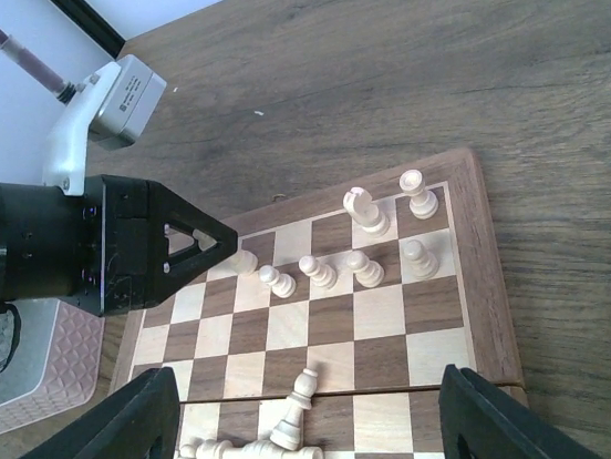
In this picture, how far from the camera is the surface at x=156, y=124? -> I'd say 547 millimetres.
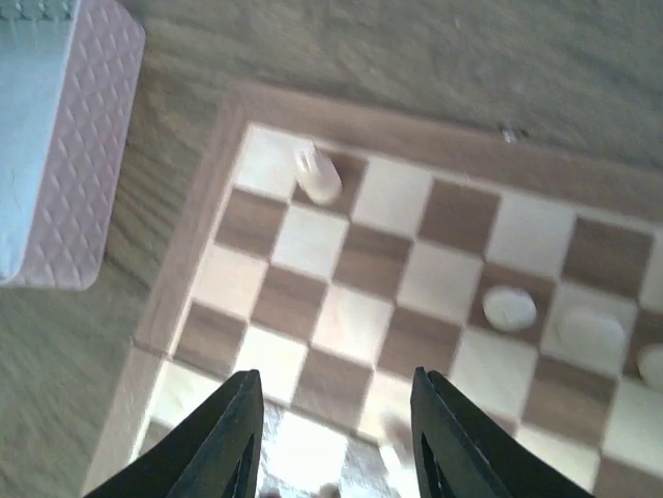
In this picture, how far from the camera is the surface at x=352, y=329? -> I'd say 180 millimetres.
